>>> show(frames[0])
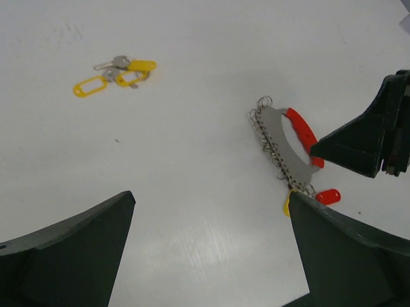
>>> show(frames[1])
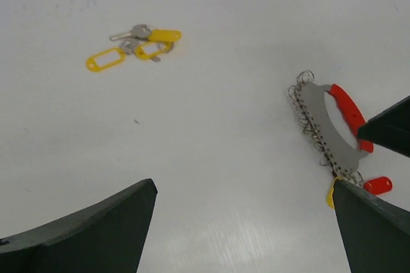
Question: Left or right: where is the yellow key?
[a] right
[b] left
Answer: [b] left

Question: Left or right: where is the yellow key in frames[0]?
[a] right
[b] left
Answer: [b] left

